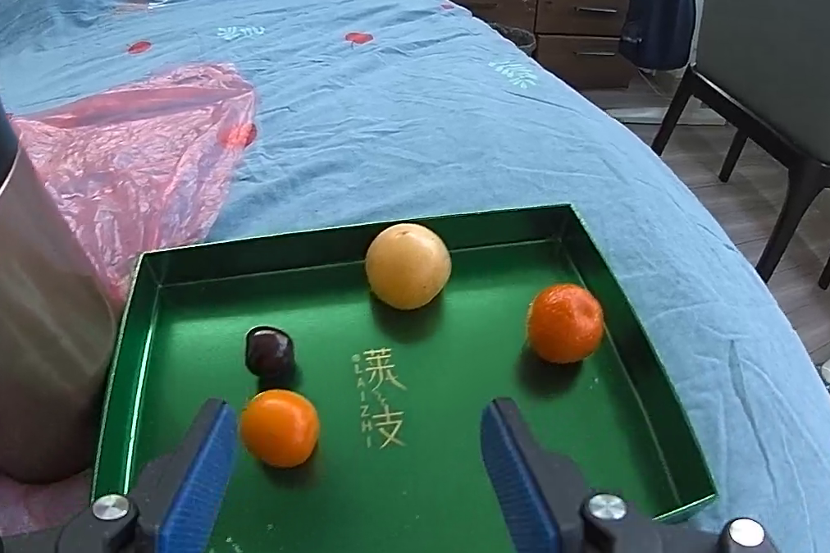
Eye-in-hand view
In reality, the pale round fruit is 2.0 inches wide.
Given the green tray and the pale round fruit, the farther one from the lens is the pale round fruit.
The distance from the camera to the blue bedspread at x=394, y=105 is 19.7 inches.
